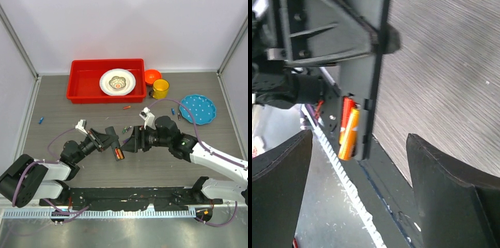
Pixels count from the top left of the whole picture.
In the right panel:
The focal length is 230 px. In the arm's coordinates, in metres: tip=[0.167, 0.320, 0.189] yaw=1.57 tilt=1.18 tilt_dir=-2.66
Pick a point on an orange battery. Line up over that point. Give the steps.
Orange battery: pixel (351, 135)
Going straight down, the gripper lands at: (470, 133)
Error right in the picture ≈ -0.024 m
Error up in the picture ≈ 0.000 m
Picture right, in the arm's axes = (cos(yaw), sin(yaw)) = (cos(1.57), sin(1.57)) = (0.001, 1.000)
Picture up, in the arm's axes = (-sin(yaw), cos(yaw)) = (-1.000, 0.001)
Move = error right * picture right + error up * picture up = -0.024 * (0.001, 1.000) + 0.000 * (-1.000, 0.001) = (0.000, -0.024) m
New position = tip + move = (0.167, 0.320) + (0.000, -0.024) = (0.167, 0.296) m
Distance to move = sqrt(0.000^2 + (-0.024)^2) = 0.024 m
Lined up before the move (within 0.02 m)? 0.024 >= 0.02, so no
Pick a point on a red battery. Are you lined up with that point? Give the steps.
Red battery: pixel (346, 116)
Going straight down, the gripper lands at: (470, 133)
Error right in the picture ≈ -0.030 m
Error up in the picture ≈ 0.015 m
Picture right, in the arm's axes = (cos(yaw), sin(yaw)) = (cos(1.57), sin(1.57)) = (0.001, 1.000)
Picture up, in the arm's axes = (-sin(yaw), cos(yaw)) = (-1.000, 0.001)
Move = error right * picture right + error up * picture up = -0.030 * (0.001, 1.000) + 0.015 * (-1.000, 0.001) = (-0.015, -0.030) m
New position = tip + move = (0.167, 0.320) + (-0.015, -0.030) = (0.152, 0.290) m
Distance to move = sqrt((-0.015)^2 + (-0.030)^2) = 0.034 m
Lined up (within 0.02 m)? 0.034 >= 0.02, so no
